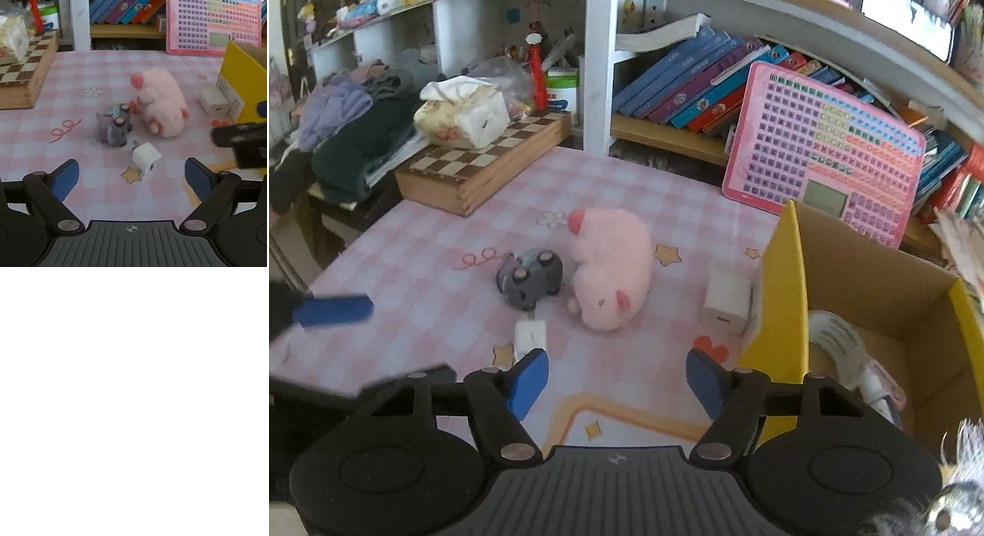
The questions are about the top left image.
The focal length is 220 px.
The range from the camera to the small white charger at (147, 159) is 26.1 centimeters.
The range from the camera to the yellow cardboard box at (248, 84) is 30.8 centimeters.
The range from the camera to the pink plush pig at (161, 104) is 29.7 centimeters.
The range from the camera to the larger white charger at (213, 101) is 36.0 centimeters.
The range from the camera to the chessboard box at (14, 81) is 33.2 centimeters.
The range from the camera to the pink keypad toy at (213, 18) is 53.4 centimeters.
